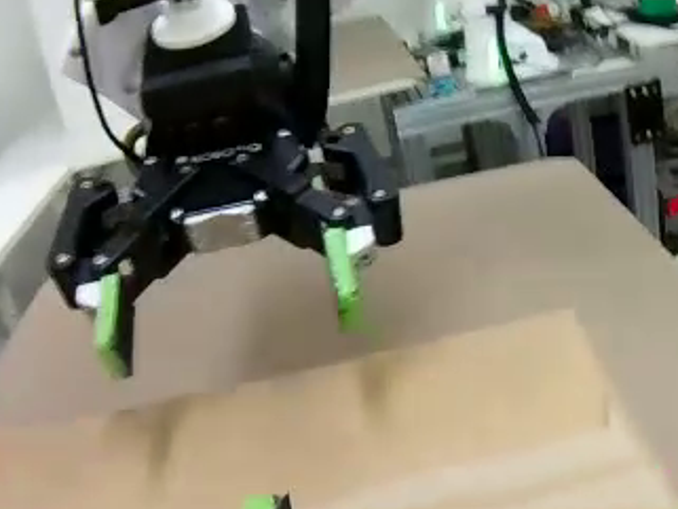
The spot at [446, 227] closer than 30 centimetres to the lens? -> No.
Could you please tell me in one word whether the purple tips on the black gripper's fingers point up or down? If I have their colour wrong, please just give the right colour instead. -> Green.
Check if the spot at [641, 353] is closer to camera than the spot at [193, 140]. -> No.
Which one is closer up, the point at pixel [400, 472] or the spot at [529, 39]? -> The point at pixel [400, 472].
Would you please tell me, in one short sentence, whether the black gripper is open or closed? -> The gripper is open.
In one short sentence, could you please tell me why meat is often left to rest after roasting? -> Resting helps the meat keep more of its juices when it is cut.
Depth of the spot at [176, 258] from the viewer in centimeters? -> 34.3 centimetres.
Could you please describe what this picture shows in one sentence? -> A black robotic gripper with green-tipped fingers hangs over a brown tabletop with a lighter tan surface in front, and a cluttered workbench is visible in the background.
